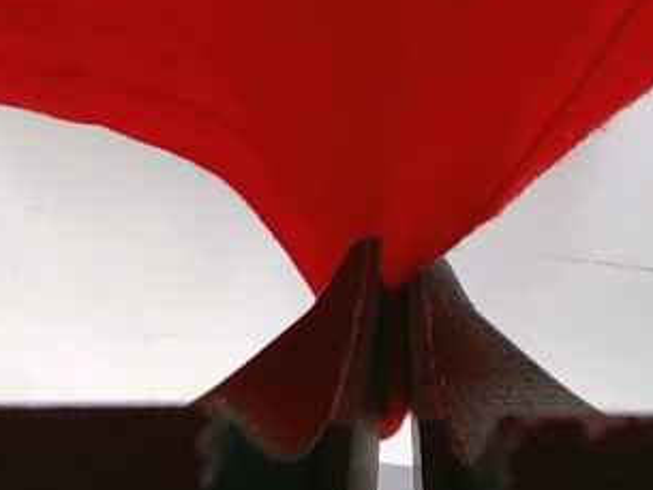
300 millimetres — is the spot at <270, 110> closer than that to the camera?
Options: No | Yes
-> Yes
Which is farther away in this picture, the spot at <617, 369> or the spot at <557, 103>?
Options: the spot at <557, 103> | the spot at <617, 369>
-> the spot at <617, 369>
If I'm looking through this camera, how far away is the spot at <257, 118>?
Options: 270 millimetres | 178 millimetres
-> 178 millimetres
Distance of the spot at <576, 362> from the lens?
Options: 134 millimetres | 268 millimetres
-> 268 millimetres
